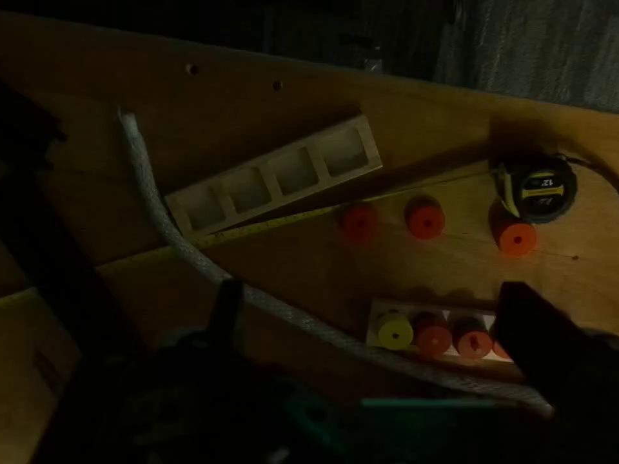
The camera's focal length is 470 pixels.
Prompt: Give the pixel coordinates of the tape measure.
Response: x=543, y=191

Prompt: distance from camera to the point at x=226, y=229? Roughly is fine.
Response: The point at x=226, y=229 appears at a camera distance of 49 cm.

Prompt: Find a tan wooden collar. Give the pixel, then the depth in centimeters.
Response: This image doesn't seem to have a tan wooden collar in it.

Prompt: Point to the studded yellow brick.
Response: There isn't a studded yellow brick in this view.

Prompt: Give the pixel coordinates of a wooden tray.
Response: x=270, y=177

